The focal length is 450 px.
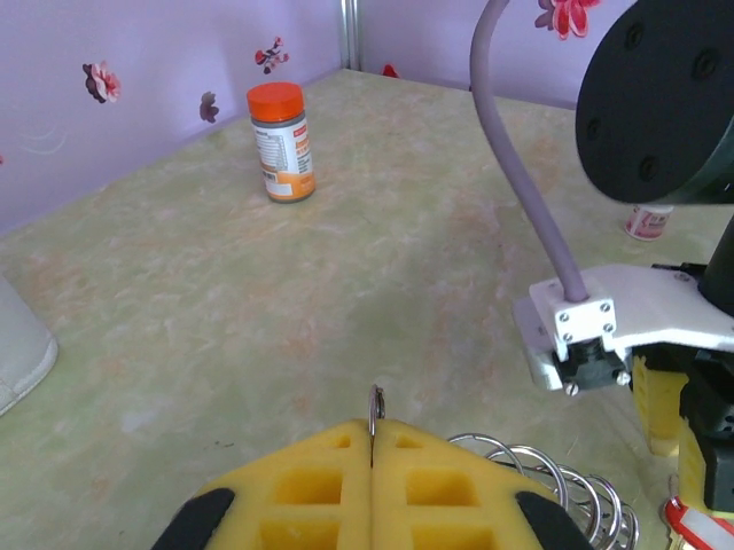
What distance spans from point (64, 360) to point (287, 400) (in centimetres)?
17.5

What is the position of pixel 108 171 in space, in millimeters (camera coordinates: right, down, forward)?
(-318, -127, 550)

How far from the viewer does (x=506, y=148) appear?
15.5 cm

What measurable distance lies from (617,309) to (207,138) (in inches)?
22.53

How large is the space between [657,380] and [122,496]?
0.961 ft

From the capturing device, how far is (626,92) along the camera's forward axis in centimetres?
13.1

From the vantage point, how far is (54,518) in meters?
0.246

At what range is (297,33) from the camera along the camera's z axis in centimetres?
71.9

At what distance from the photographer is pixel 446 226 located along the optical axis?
43.1 cm

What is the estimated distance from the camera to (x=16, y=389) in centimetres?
29.9

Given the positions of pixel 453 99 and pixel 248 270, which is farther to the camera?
pixel 453 99

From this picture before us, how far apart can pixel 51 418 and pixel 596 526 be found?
1.087 ft

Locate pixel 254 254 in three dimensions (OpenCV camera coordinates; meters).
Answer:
(-0.103, -0.018, 0.412)

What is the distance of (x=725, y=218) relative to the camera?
42.0 cm

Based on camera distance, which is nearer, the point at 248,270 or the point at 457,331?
the point at 457,331

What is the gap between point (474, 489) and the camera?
0.068 meters

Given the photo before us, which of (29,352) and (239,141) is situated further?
(239,141)

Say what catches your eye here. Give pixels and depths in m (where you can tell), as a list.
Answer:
- bottle (282, 141): 0.427 m
- keyring (374, 403)
